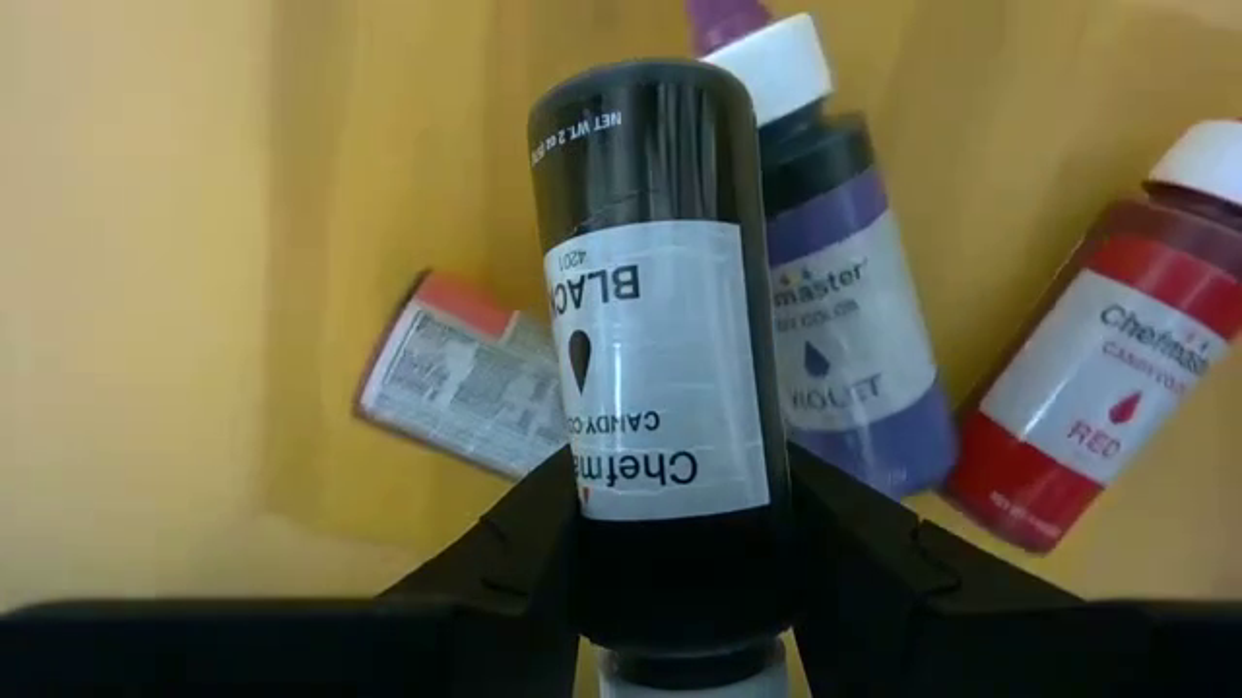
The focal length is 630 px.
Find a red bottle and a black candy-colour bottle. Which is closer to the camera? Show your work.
Red bottle: at (1097, 390), depth ~ 12.8 cm
Black candy-colour bottle: at (651, 313), depth ~ 7.7 cm
Compare the depths: 7.7 < 12.8
Closer to the camera: black candy-colour bottle
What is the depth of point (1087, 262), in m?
0.14
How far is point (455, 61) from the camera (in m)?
0.13
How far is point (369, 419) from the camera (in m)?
0.12
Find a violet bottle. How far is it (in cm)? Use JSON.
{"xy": [845, 313], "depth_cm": 11.6}
